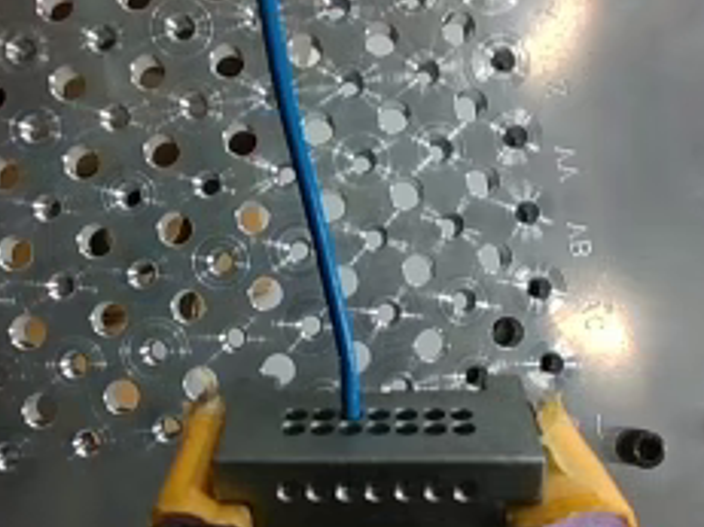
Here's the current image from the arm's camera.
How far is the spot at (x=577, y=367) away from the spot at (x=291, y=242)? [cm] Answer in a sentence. Measured in 3D, the distance from the spot at (x=577, y=367) to the spot at (x=291, y=242) is 8 centimetres.
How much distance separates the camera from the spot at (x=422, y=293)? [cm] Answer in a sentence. The spot at (x=422, y=293) appears at a camera distance of 24 centimetres.
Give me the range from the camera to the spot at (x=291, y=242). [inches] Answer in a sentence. The spot at (x=291, y=242) lies at roughly 9 inches from the camera.
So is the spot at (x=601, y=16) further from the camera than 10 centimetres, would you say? yes
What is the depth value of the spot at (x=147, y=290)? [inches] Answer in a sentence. The z-distance from the camera to the spot at (x=147, y=290) is 9 inches.
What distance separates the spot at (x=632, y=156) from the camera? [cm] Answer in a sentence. The spot at (x=632, y=156) sits 24 centimetres from the camera.
